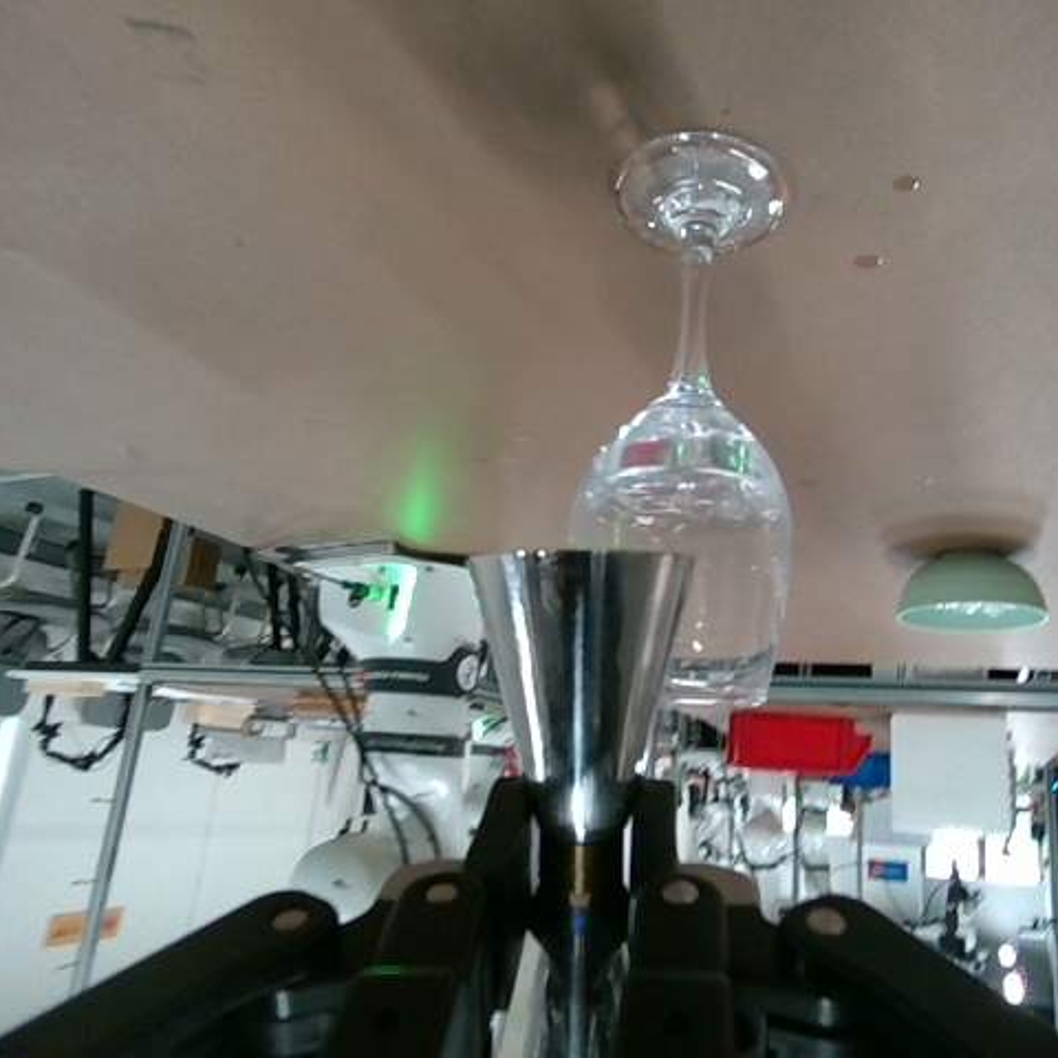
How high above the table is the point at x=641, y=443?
11.5 centimetres
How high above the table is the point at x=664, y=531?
14.2 centimetres
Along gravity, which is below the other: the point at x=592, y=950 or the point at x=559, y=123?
the point at x=559, y=123
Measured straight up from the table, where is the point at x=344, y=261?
0.0 centimetres
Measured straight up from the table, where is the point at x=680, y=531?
14.2 centimetres
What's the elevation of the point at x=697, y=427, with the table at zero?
10.8 centimetres
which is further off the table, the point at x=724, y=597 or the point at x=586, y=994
the point at x=586, y=994
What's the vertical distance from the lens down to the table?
22.5 centimetres
